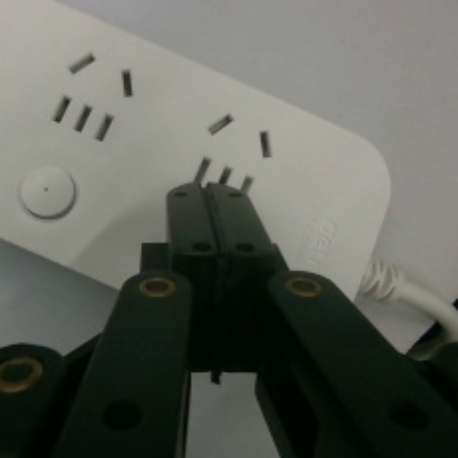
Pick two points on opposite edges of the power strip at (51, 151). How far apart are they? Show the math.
Real span: about 6.6 cm
Opposite edges: (12, 242), (106, 27)
Apparent span = sqrt((106 - 12)^2 + (242 - 27)^2) = 235 px
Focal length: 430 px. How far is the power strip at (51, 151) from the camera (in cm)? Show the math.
Depth = focal length * real span / apparent span = 430 * 6.6 / 235 = 12.1 cm
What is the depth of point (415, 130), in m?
0.157
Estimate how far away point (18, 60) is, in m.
0.120
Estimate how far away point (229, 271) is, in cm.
8.2
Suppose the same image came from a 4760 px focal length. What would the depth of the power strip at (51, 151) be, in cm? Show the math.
Depth = focal length * real span / apparent span = 4760 * 6.6 / 235 = 133.7 cm
